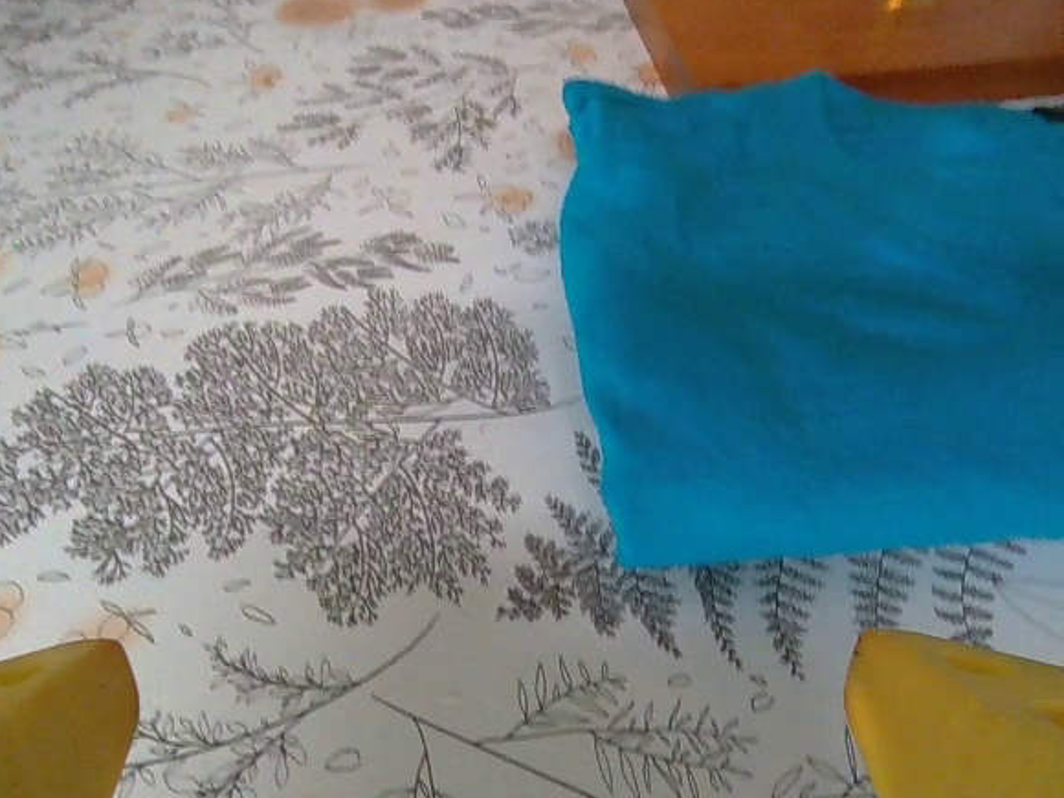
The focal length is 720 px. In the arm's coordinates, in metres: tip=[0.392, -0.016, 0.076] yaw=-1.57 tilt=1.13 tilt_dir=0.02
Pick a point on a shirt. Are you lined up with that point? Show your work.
Shirt: pixel (808, 312)
Spot straight below the gripper: (503, 781)
Offset right in the image ≈ 0.078 m
Offset up in the image ≈ 0.094 m
Image right, in the arm's axes = (cos(yaw), sin(yaw)) = (cos(-1.57), sin(-1.57)) = (0.001, -1.000)
Image up, in the arm's axes = (-sin(yaw), cos(yaw)) = (1.000, 0.001)
Move = offset right × image right + offset up × image up = 0.078 × (0.001, -1.000) + 0.094 × (1.000, 0.001) = (0.094, -0.078) m
Target = tip + move = (0.392, -0.016) + (0.094, -0.078) = (0.486, -0.094) m
Distance to move = √(0.094² + (-0.078)²) = 0.122 m
Lined up (within 0.02 m)? 0.122 ≥ 0.02, so no
